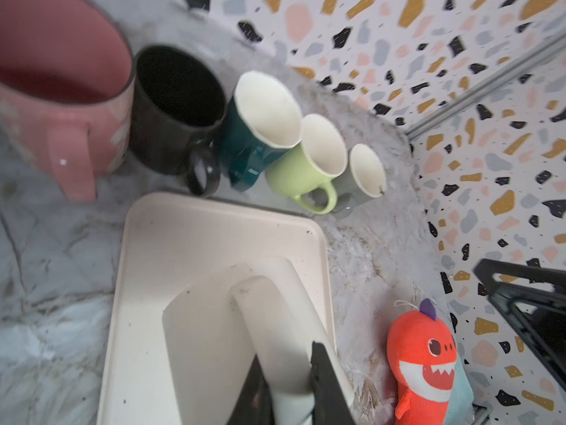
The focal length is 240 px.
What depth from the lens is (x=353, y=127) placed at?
1.839 feet

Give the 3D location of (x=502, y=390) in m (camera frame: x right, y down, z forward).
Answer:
(0.530, 0.398, 0.526)

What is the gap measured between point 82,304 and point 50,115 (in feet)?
0.497

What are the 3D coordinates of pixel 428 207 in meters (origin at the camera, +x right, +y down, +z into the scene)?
(0.451, -0.014, 0.709)

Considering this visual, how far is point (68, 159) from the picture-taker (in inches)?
6.07

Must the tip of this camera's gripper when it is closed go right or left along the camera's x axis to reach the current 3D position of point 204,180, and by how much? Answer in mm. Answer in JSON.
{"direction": "left", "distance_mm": 84}

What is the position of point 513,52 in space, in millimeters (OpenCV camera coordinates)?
(530, -343, 534)

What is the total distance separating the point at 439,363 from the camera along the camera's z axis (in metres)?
0.334

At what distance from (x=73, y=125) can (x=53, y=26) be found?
8.5cm

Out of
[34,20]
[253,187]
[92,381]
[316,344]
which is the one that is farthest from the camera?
[253,187]

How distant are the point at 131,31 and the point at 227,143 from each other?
202 millimetres

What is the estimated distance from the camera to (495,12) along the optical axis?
0.454 meters

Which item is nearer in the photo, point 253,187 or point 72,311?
point 72,311

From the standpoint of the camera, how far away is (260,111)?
0.293m

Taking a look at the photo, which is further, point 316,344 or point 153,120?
point 153,120

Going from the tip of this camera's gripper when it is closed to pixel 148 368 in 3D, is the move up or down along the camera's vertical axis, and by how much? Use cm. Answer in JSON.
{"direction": "down", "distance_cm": 8.3}

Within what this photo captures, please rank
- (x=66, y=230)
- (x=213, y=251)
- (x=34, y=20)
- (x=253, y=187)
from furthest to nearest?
1. (x=253, y=187)
2. (x=213, y=251)
3. (x=66, y=230)
4. (x=34, y=20)

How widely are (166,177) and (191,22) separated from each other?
250 mm

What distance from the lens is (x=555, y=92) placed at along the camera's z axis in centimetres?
51.8

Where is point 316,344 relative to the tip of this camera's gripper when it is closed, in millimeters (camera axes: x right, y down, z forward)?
(8, -10, -7)

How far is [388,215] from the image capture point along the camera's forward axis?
54.1 cm

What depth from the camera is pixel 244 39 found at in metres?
0.462

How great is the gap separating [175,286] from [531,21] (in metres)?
0.787

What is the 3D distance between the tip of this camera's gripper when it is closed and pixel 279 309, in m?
0.025

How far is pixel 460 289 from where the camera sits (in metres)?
0.618

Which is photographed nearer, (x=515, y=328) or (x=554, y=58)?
(x=515, y=328)

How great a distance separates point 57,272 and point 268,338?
0.238 metres
